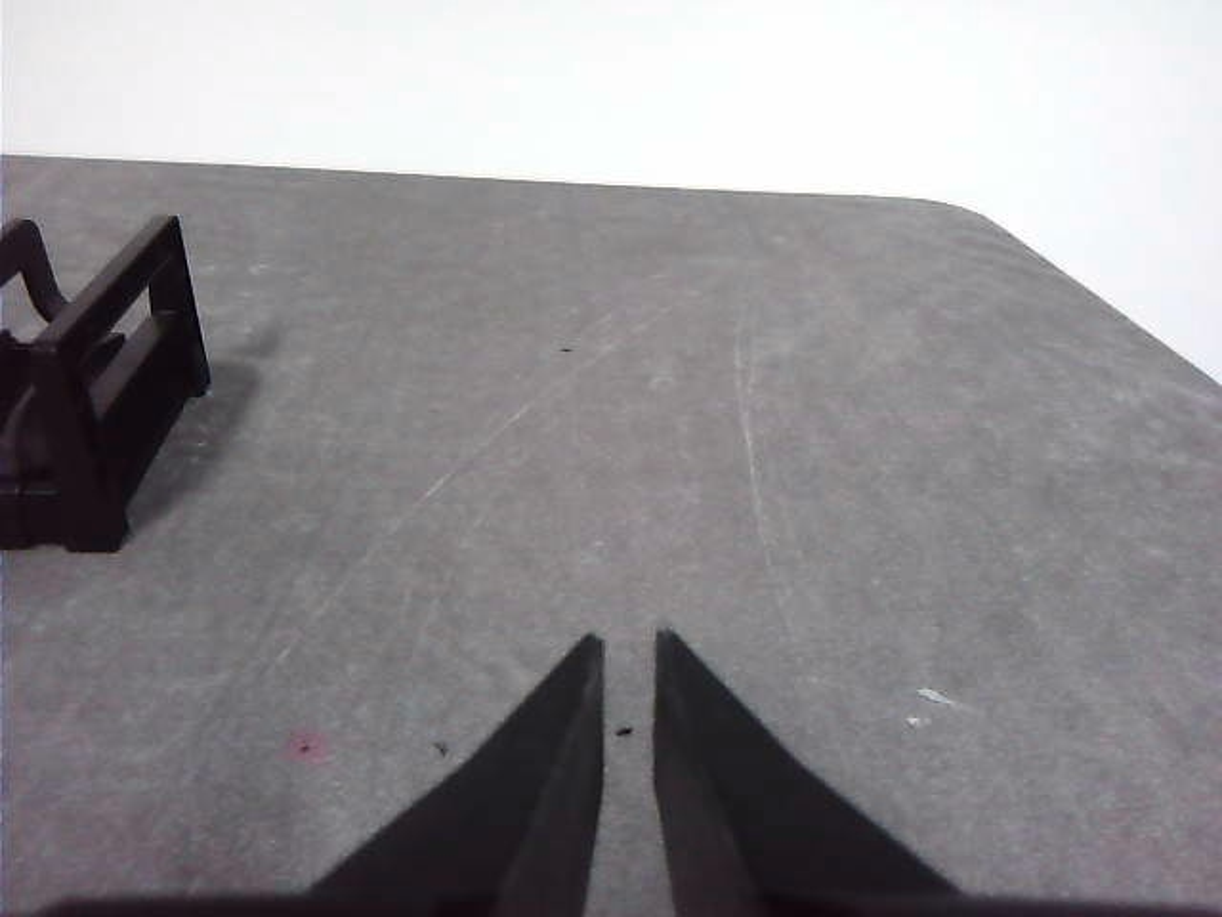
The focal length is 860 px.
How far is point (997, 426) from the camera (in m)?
0.430
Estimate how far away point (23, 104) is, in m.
0.615
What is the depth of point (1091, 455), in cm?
41.7
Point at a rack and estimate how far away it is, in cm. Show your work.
Location: (98, 402)
Opposite edges: (105, 266), (105, 551)
Apparent size = 551 − 266 = 285 px
Real size ≈ 9.8 cm
Depth = focal length × real size / apparent size = 860 × 9.8 / 285 = 29.6 cm
